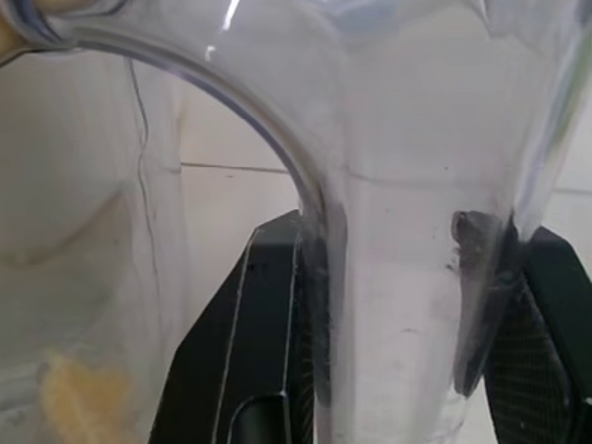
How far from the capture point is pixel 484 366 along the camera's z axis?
0.08 metres

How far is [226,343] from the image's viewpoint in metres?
0.07

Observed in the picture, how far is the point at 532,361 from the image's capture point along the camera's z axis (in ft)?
0.22

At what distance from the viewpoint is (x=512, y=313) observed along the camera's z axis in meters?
0.07

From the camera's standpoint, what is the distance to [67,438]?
0.514 ft

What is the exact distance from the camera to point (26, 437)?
0.16m

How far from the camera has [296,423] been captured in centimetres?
6.3
